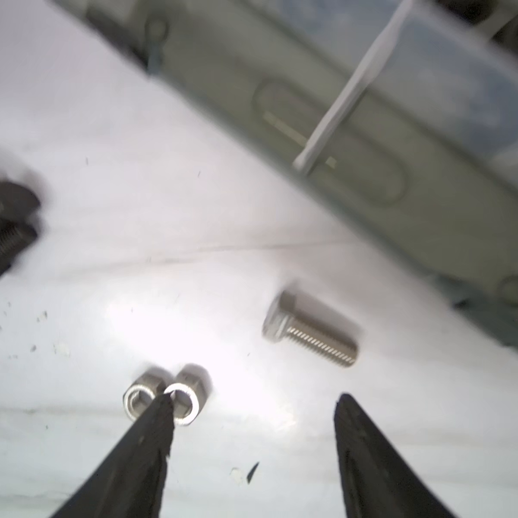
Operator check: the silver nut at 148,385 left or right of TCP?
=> left
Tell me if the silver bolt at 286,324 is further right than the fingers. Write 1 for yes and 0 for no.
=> 1
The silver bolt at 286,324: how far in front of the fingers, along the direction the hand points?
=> 6 centimetres
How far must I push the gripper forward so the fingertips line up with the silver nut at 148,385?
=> 6 centimetres
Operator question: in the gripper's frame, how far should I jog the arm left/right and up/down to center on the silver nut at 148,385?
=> left 7 centimetres / down 6 centimetres
